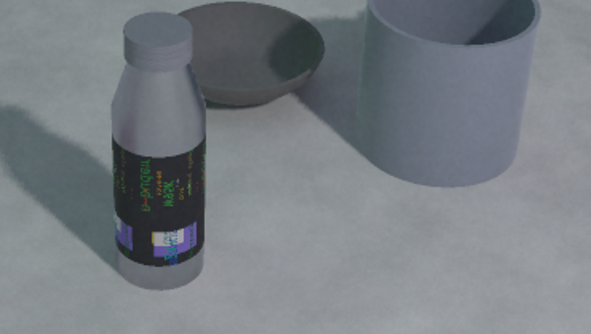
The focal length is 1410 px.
- the depth at the bowl seen at [251, 51]? Use centimetres.
= 84.4
- Can you estimate how far the bowl seen at [251, 51] is from the mug seen at [444, 88]? Use centimetres.
= 16.7
- how far the bottle seen at [158, 155] from the spot at pixel [160, 138]
Use centimetres.
= 1.0
- which of the spot at pixel [540, 90] and the mug seen at [444, 88] does the camera see from farther away
= spot at pixel [540, 90]
- Need to know the nearer one: the bottle seen at [158, 155] or the spot at pixel [63, 133].
= bottle seen at [158, 155]
- What depth does the camera see the spot at pixel [473, 151] at? Use centimetres.
= 74.0
- i need the depth for the spot at pixel [144, 18]
Use centimetres.
= 62.0
